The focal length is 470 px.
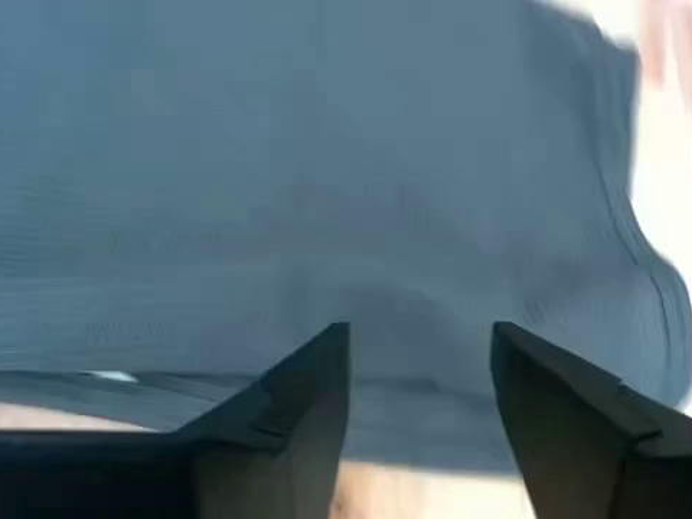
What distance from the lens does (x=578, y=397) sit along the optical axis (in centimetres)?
6.6

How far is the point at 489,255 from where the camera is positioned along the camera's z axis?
8.39 inches

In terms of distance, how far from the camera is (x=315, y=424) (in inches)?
2.81

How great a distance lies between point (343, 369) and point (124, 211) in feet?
0.45

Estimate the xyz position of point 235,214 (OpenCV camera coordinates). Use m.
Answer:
(-0.046, -0.019, 0.197)

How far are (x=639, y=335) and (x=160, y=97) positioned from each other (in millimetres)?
246

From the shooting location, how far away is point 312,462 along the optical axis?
0.231ft

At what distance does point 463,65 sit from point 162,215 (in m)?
0.17

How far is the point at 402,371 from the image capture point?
0.19 m

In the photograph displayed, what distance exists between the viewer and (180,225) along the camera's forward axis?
0.625 ft

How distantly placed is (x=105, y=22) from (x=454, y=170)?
172 mm

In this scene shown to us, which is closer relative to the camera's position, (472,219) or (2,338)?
(2,338)

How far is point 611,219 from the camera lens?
0.23 metres

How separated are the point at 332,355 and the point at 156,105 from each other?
0.545 feet

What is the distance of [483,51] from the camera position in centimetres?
25.1

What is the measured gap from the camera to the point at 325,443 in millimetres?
79

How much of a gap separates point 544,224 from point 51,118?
0.22 m

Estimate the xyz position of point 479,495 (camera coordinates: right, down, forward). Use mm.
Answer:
(53, 94, 181)

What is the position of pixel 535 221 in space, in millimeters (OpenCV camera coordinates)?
(93, -19, 224)

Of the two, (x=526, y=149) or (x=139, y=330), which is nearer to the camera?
(x=139, y=330)

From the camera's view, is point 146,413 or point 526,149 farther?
point 526,149
